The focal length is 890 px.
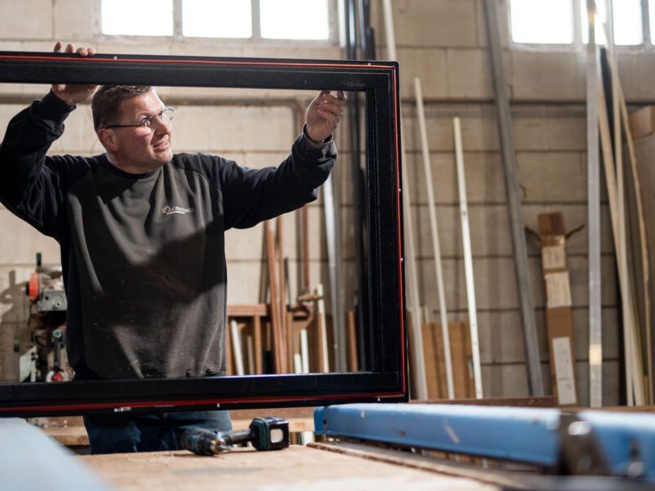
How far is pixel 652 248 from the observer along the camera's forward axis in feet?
15.1

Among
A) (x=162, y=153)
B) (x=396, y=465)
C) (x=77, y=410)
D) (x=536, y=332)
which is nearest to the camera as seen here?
(x=396, y=465)

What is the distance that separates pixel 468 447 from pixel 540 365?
343 centimetres

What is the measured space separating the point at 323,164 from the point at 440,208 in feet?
9.14

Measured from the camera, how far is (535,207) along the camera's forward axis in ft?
15.8

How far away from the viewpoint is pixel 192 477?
128 centimetres

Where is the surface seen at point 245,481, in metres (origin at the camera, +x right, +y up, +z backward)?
(-0.11, -0.32, -1.20)

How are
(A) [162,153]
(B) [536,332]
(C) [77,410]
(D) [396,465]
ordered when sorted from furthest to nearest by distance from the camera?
(B) [536,332] → (A) [162,153] → (C) [77,410] → (D) [396,465]

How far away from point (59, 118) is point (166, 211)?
329 millimetres

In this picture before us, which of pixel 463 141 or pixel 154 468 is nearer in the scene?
pixel 154 468

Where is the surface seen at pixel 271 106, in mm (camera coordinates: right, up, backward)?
(-290, 722, -4619)

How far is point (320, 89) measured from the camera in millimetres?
1883

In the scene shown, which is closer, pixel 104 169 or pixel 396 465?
pixel 396 465

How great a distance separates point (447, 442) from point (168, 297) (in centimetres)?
79

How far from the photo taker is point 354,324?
4.47 m

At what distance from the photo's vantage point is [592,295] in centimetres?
448

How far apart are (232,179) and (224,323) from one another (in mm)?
346

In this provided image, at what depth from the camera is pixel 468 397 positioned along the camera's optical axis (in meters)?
4.49

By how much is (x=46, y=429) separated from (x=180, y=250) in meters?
1.75

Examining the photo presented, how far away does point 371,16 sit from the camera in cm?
469

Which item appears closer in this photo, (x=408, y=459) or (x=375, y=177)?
(x=408, y=459)

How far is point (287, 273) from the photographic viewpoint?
178 inches

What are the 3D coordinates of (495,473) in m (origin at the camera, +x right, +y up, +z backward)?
(0.22, -0.30, -1.19)
